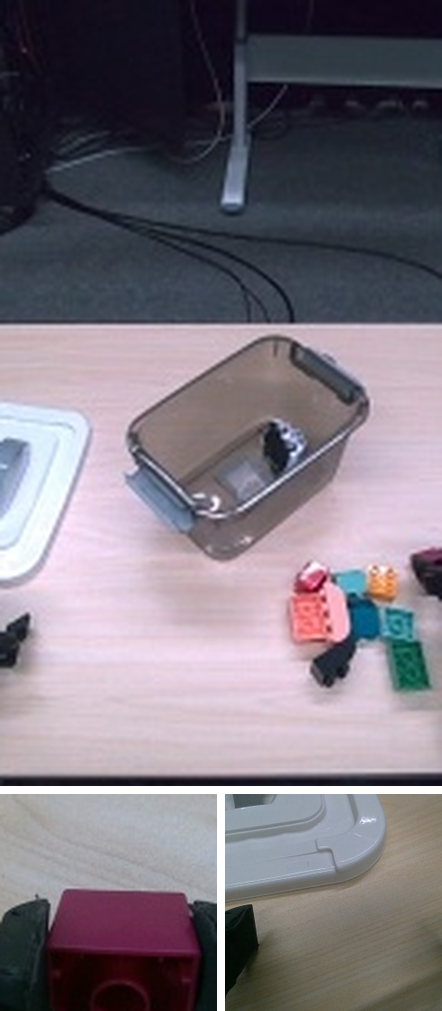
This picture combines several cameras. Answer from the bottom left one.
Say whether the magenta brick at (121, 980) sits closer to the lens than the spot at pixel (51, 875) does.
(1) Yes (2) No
1
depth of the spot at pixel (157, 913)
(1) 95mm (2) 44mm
1
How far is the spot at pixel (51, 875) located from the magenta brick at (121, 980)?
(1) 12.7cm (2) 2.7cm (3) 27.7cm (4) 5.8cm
4
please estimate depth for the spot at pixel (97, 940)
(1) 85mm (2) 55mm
1
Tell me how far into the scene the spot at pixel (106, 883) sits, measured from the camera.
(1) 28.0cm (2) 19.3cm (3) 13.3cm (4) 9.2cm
3
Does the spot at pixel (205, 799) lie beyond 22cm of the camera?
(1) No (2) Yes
1
